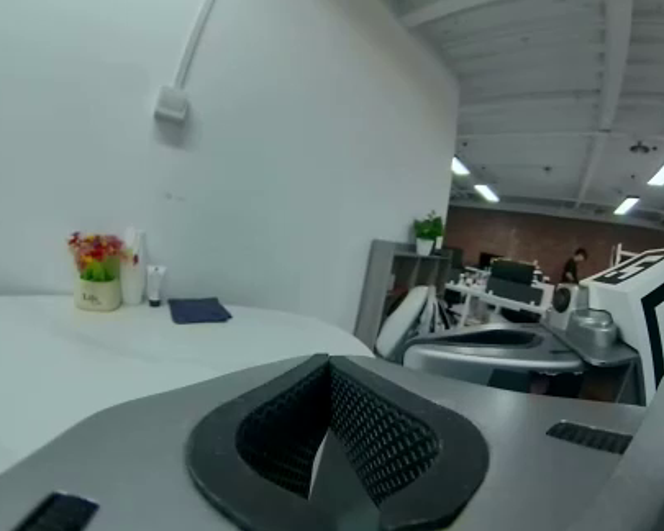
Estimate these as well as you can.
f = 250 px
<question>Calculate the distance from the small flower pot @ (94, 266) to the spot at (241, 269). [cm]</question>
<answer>44.6 cm</answer>
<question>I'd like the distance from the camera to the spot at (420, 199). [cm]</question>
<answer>147.6 cm</answer>
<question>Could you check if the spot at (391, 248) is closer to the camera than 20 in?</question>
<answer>no</answer>
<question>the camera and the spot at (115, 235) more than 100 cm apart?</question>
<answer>no</answer>
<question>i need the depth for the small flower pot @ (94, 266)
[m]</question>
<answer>0.437 m</answer>
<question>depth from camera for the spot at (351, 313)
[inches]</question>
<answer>49.7 in</answer>
